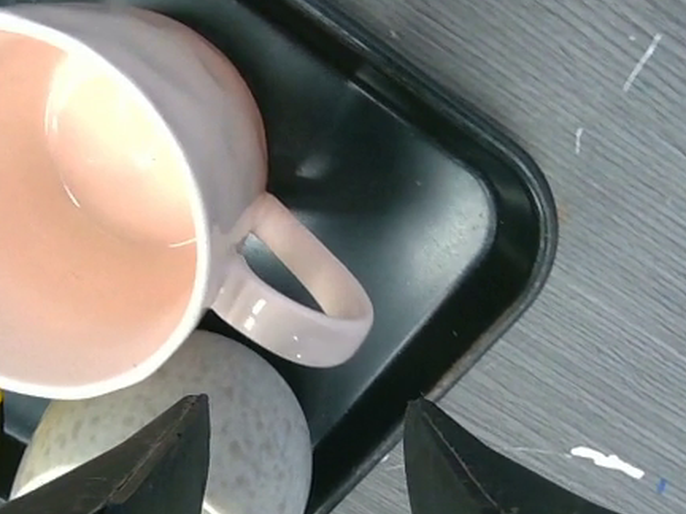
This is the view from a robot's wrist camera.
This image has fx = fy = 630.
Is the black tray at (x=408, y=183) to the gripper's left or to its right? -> Going by the photo, right.
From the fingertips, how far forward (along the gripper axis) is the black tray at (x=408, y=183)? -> 88mm forward.
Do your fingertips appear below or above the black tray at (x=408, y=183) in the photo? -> The fingertips appear below the black tray at (x=408, y=183) in the photo.
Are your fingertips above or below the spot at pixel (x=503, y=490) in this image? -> In the image, the fingertips are above the spot at pixel (x=503, y=490).
